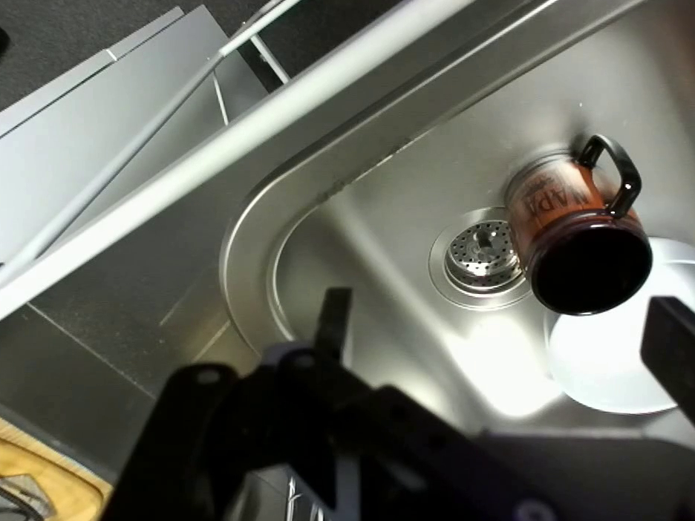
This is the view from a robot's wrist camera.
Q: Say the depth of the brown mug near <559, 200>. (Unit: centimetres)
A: 39.8
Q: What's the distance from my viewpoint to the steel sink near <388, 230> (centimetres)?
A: 46.3
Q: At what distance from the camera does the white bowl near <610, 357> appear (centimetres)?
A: 51.7
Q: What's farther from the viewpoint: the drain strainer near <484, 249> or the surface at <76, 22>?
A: surface at <76, 22>
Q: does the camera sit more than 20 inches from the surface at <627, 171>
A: No.
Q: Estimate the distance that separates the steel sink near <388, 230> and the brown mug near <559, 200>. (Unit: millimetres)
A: 141
